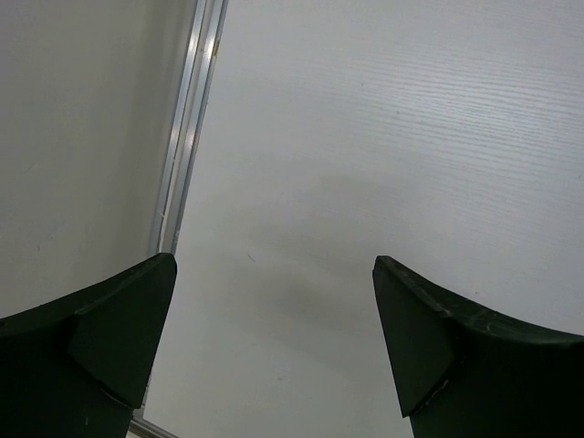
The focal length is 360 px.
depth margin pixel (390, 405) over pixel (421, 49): 5.0 centimetres
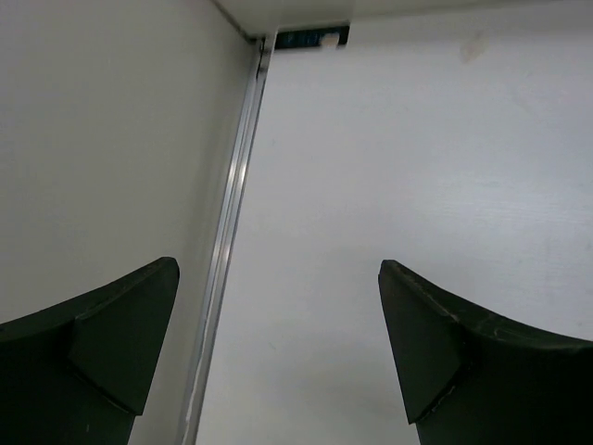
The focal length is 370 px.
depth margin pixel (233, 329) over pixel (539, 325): 14.6 centimetres
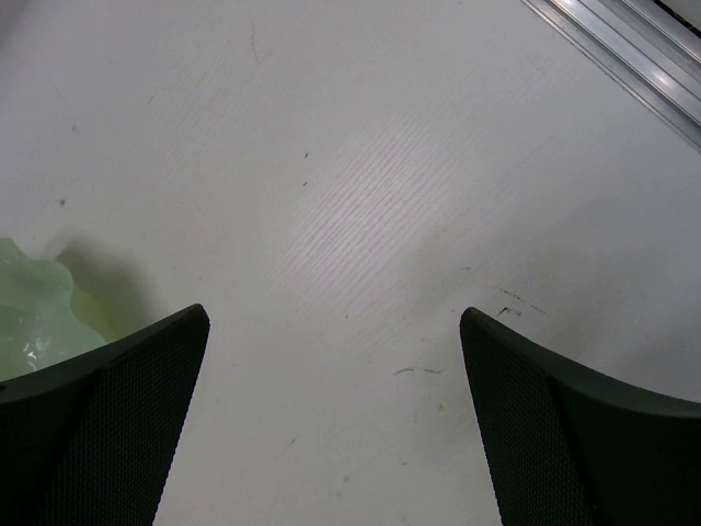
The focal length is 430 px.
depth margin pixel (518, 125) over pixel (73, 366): 18.2 centimetres
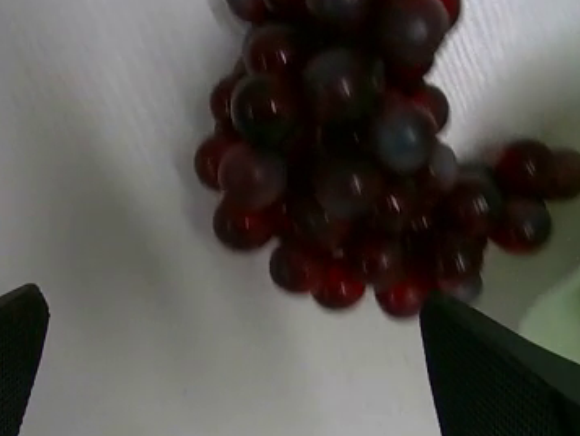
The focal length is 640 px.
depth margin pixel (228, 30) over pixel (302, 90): 5.2 centimetres
